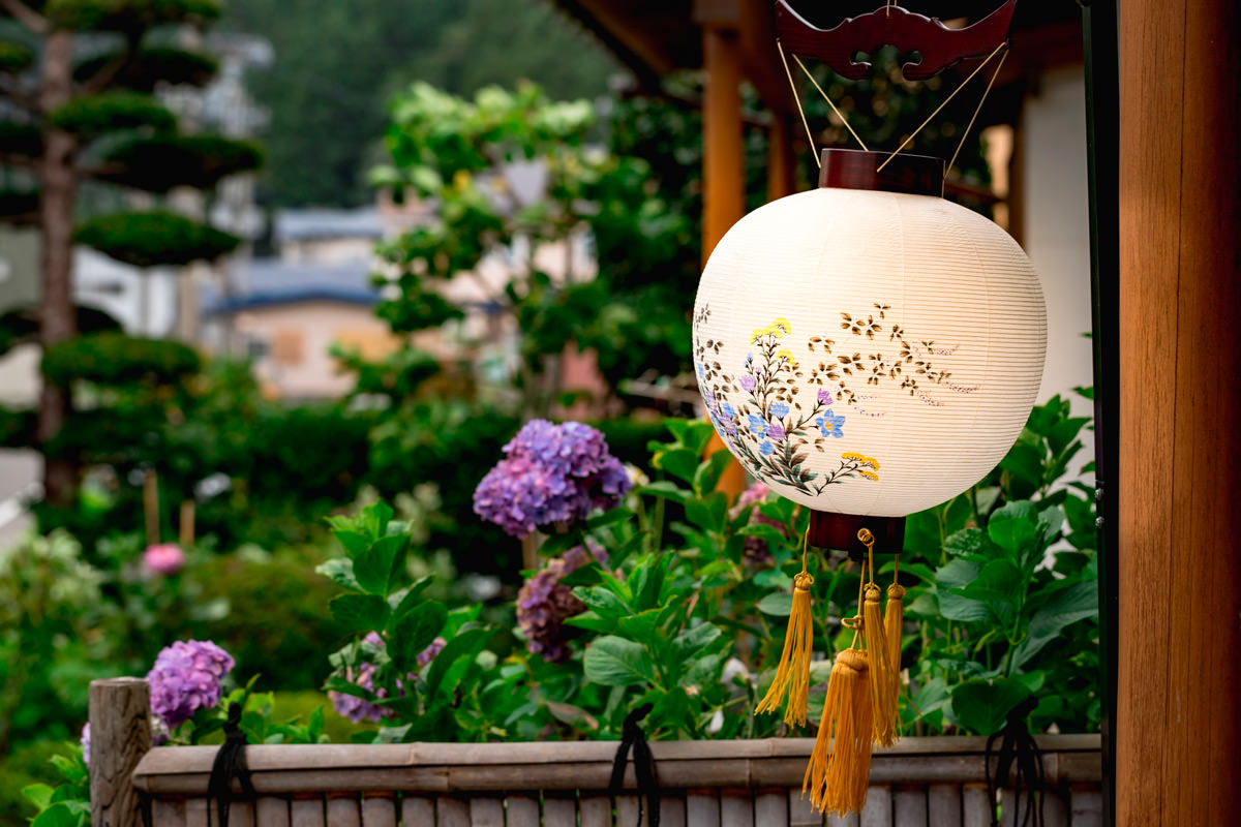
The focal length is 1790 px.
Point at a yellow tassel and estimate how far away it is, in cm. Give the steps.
Pixel: (843, 739)
Edge pixels: (833, 813), (854, 648)
Apparent size = √((854 - 833)² + (813 - 648)²) = 166 px
Actual size ≈ 14.8 cm
Depth = focal length × actual size / apparent size = 1790 × 14.8 / 166 = 159.6 cm
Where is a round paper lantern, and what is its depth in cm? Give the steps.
Pixel: (869, 340)
Edge pixels: (865, 154), (873, 515)
Apparent size = √((873 - 865)² + (515 - 154)²) = 361 px
Actual size ≈ 30.4 cm
Depth = focal length × actual size / apparent size = 1790 × 30.4 / 361 = 150.7 cm
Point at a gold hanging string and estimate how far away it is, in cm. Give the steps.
Pixel: (938, 106)
Edge pixels: (876, 169), (1005, 42)
Apparent size = √((1005 - 876)² + (169 - 42)²) = 181 px
Actual size ≈ 15.4 cm
Depth = focal length × actual size / apparent size = 1790 × 15.4 / 181 = 152.3 cm
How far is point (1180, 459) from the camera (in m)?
1.61
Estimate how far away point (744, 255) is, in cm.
153.4
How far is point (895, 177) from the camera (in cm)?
153.1
